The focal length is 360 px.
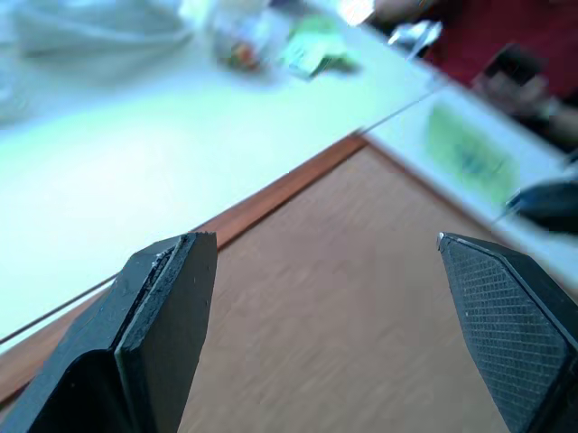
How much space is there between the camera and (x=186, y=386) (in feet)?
0.249

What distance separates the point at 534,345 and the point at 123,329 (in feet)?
0.237

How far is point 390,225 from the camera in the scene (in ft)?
0.868

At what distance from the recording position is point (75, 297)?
17.0 centimetres

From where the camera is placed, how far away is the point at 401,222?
0.271 m

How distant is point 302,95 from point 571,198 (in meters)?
0.270

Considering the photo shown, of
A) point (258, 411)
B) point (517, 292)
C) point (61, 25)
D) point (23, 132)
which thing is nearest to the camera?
point (517, 292)

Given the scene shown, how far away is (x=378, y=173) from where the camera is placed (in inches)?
11.89

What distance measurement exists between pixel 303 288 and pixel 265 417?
72mm

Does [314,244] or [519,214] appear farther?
[314,244]

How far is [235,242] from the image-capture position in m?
0.215

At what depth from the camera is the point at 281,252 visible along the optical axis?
0.220m

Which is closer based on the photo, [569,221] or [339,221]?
[569,221]

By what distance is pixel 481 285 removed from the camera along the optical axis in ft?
0.269

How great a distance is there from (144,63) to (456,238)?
1.053ft

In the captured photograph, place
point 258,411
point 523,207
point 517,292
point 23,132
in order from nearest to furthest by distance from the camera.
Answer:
point 517,292
point 258,411
point 523,207
point 23,132

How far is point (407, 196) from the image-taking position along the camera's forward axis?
0.967 ft

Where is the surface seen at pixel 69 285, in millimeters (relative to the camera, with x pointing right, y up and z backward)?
(-107, -33, -173)

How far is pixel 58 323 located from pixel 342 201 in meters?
0.189

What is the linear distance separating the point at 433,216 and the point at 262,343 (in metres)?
0.180

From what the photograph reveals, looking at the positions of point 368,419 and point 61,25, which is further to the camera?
point 61,25

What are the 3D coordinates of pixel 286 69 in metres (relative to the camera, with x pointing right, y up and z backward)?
(-0.002, 0.173, -0.409)

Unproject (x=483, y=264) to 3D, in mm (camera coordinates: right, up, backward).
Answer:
(45, -11, -82)
